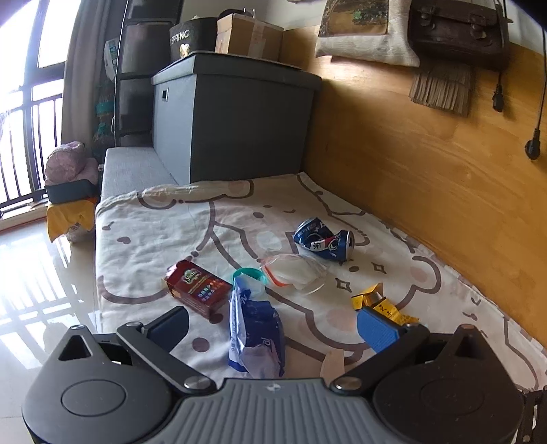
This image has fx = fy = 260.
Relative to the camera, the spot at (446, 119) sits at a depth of 15.2 inches.
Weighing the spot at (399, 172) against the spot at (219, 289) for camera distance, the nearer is the spot at (219, 289).
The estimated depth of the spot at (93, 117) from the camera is 47.0 inches.
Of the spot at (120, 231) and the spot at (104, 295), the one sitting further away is the spot at (120, 231).
